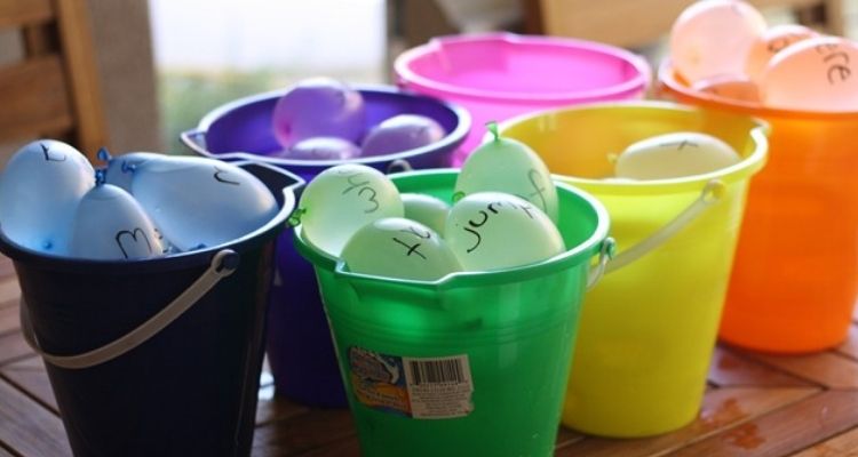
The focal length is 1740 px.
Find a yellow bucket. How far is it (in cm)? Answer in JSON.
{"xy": [648, 262], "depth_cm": 112.3}
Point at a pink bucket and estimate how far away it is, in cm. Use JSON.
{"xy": [519, 74], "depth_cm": 149.8}
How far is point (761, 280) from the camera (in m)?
1.28
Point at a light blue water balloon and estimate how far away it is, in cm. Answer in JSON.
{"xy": [201, 200], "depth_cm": 105.3}
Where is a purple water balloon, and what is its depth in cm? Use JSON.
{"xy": [318, 112], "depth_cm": 127.0}
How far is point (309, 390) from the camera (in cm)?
119.9
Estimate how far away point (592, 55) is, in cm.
145.0
